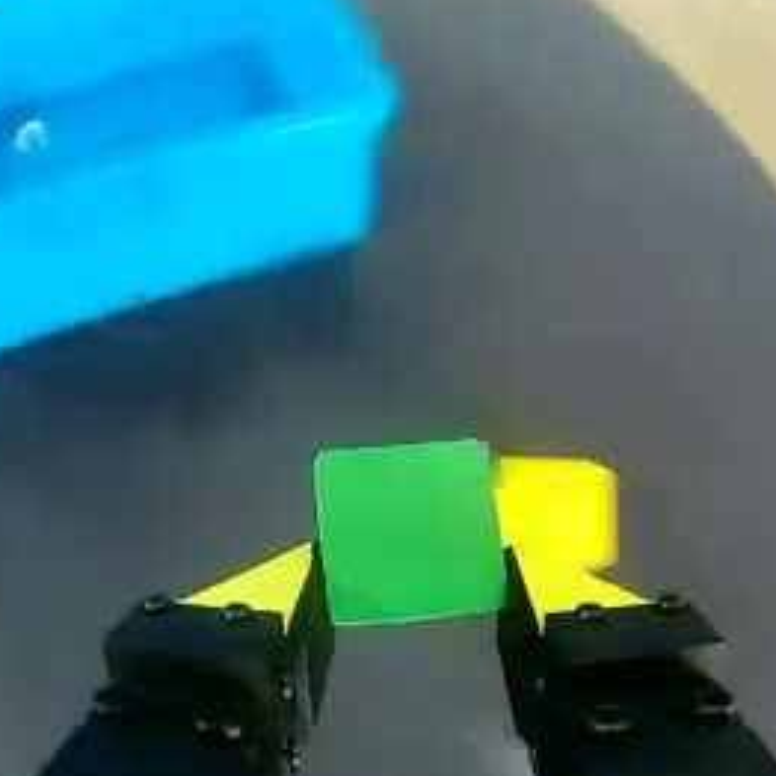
Test: the small matte green cube width greater than 1 cm? True or false?
=> True
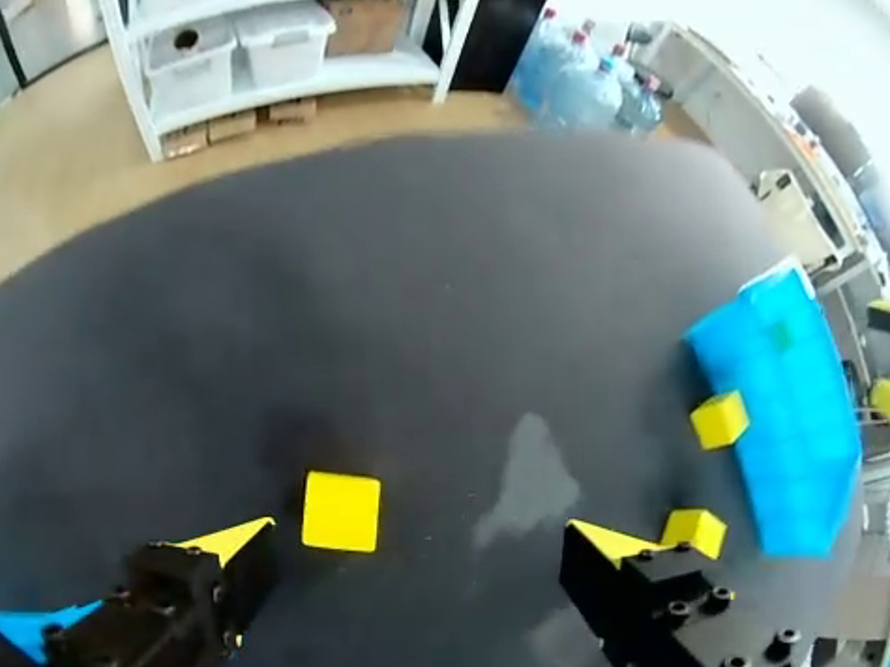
Test: the stray yellow cube at (340, 516) width greater than 2 cm? True or false?
=> True
